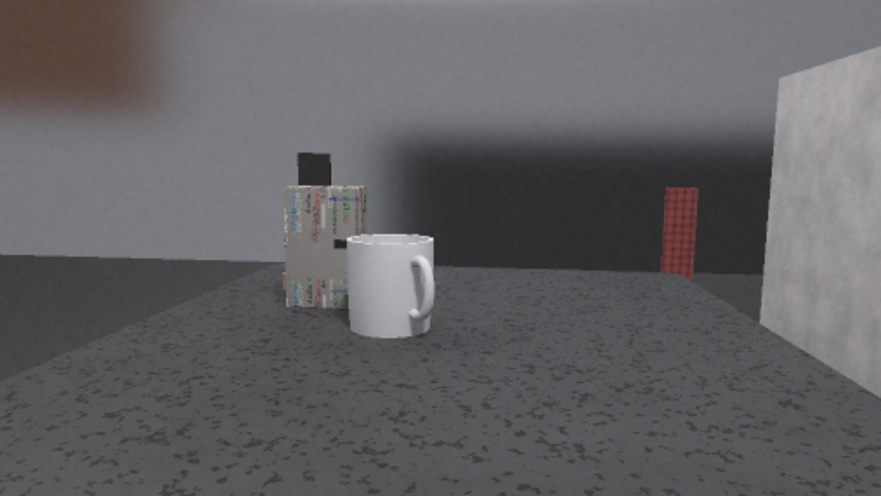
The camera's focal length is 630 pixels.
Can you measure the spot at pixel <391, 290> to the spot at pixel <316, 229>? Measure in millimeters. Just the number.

164

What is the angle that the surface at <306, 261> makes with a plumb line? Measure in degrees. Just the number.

0

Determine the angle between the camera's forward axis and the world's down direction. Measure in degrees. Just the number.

83

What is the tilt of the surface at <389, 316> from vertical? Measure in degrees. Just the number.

3

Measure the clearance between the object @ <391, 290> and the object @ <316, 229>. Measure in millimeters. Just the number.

44

